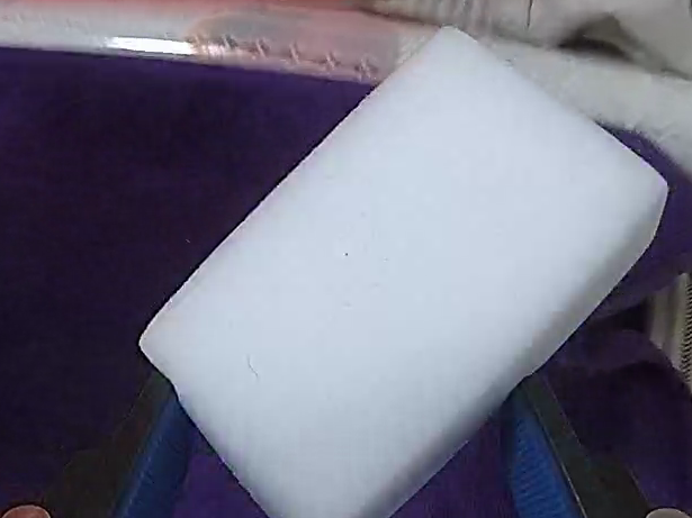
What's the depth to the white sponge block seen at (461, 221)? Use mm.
106 mm

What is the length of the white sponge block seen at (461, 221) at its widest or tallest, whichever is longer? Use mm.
79 mm

